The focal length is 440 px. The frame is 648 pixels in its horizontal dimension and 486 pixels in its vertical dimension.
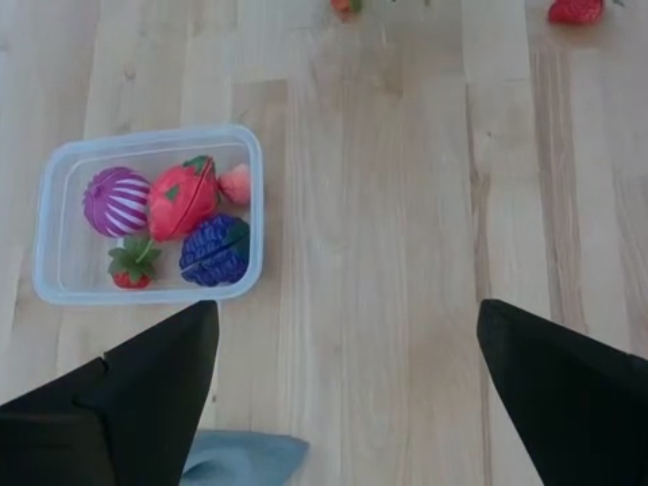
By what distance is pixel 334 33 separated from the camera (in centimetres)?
36.5

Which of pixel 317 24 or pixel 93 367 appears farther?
pixel 317 24

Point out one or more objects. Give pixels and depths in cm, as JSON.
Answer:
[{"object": "magenta striped fruit", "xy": [116, 201], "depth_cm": 32.1}, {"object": "small strawberry", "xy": [131, 263], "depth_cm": 32.0}]

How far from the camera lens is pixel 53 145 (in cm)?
38.9

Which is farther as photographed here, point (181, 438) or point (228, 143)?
point (228, 143)

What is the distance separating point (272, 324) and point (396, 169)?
0.149 metres

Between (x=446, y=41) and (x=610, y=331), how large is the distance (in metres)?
0.243

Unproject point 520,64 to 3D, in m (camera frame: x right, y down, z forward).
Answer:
(0.148, -0.135, 0.334)

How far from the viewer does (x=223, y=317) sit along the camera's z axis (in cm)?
33.1

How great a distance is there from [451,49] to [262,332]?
26.4 cm

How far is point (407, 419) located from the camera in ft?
0.973

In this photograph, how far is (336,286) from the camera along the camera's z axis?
322 mm

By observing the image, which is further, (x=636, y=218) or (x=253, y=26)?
(x=253, y=26)

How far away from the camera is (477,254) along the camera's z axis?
311 mm

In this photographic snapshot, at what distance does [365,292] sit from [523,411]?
0.753 feet

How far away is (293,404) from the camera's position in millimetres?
311

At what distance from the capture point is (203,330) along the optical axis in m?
0.093

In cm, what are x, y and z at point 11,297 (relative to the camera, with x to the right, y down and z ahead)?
(-26.9, 4.7, 36.5)
